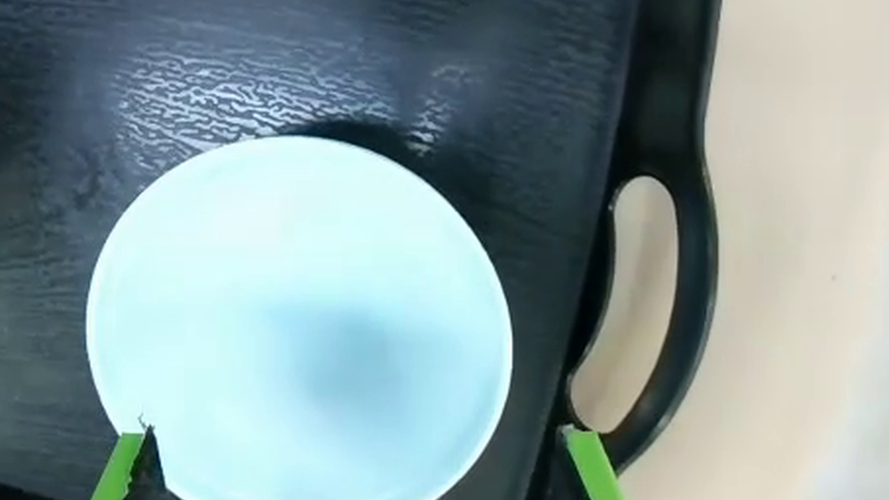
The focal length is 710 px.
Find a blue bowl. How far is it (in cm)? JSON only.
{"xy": [305, 332], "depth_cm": 18.4}
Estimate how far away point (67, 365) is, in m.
0.254
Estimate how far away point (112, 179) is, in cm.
23.3
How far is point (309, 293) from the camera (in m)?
0.182
